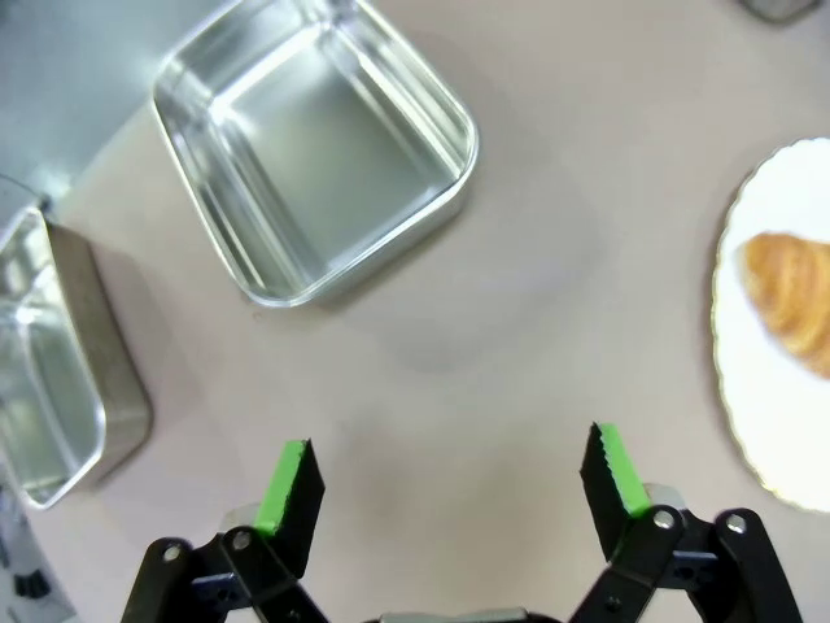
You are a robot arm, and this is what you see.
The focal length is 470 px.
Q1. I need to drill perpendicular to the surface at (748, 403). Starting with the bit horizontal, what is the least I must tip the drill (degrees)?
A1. Around 85°

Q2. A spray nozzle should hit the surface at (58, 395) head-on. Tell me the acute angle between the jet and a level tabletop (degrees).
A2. Around 88°

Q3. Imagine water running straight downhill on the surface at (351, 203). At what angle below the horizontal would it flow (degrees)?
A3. Around 1°

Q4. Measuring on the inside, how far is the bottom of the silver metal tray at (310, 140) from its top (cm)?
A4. Around 5.4 cm

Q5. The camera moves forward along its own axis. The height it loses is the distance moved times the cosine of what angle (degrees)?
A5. Around 11°

